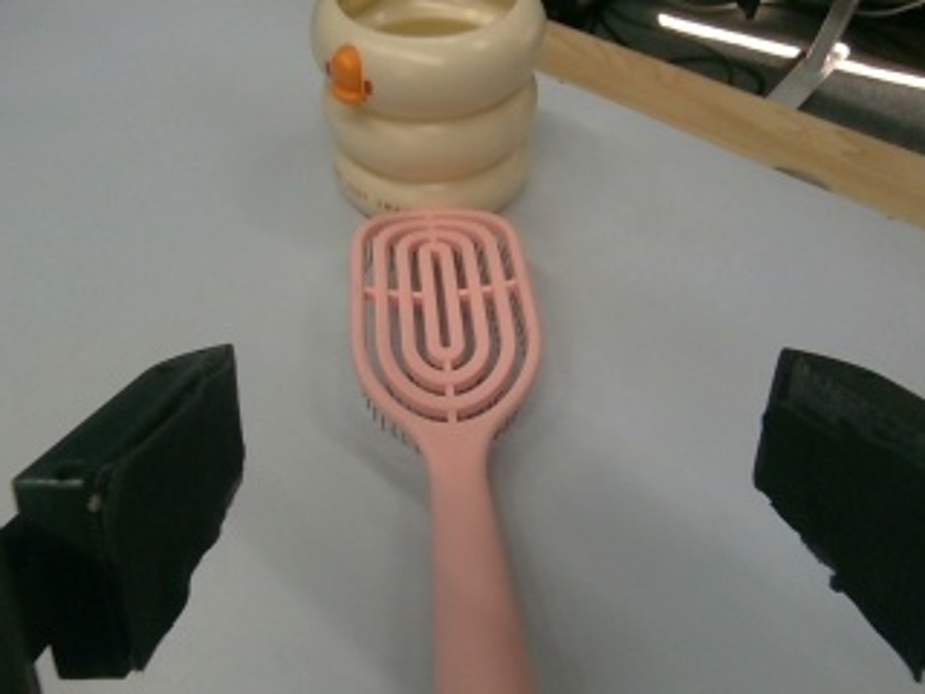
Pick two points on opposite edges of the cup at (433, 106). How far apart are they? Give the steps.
Physical span ~ 9.4 cm
Opposite edges: (328, 106), (536, 106)
Span in the image = 536 - 328 = 208 px
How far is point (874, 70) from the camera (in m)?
1.508
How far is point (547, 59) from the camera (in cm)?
44.7
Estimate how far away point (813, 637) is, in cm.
20.5
